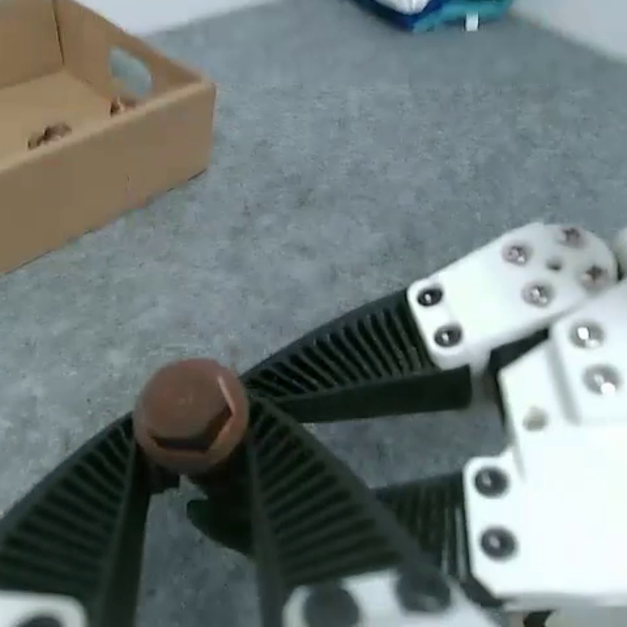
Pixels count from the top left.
For the bolt, the width is 2.3 cm.
The bolt appears at a camera distance of 11.5 cm.
